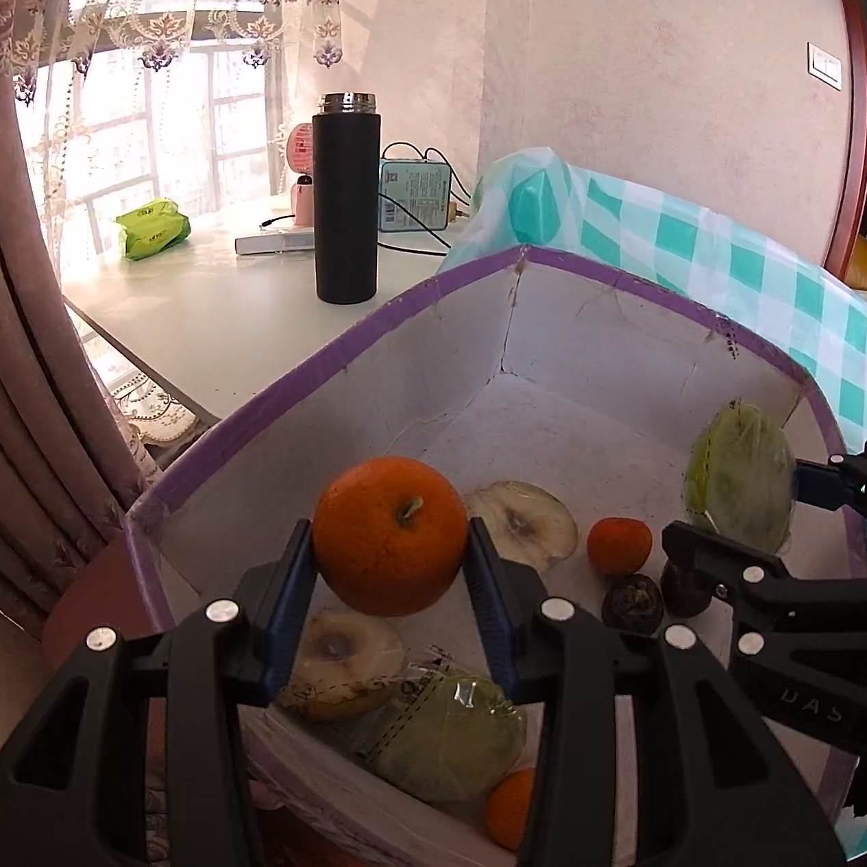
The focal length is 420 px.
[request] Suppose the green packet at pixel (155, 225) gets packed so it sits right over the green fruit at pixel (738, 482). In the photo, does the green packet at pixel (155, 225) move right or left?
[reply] right
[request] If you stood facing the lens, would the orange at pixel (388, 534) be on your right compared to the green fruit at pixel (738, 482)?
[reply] yes
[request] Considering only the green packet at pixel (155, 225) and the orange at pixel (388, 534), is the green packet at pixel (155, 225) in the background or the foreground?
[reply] the background
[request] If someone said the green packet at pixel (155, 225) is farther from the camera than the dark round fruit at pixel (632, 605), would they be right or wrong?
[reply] right
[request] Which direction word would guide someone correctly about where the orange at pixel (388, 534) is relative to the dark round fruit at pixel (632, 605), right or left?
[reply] left
